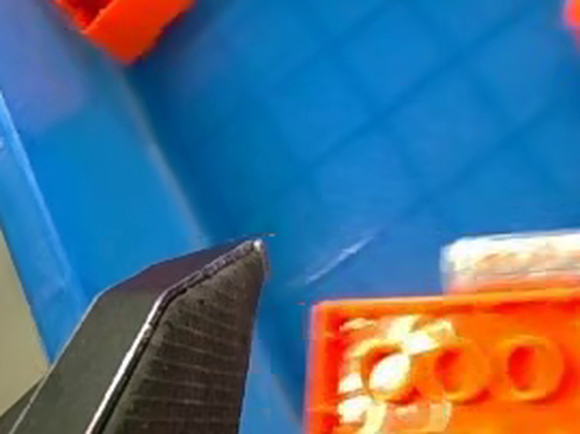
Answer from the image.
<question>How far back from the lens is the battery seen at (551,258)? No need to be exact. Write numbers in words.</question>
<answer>Seventeen centimetres.</answer>
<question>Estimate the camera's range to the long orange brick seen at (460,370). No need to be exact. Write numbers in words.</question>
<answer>Seventeen centimetres.</answer>
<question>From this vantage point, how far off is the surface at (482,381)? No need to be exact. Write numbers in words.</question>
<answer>Sixteen centimetres.</answer>
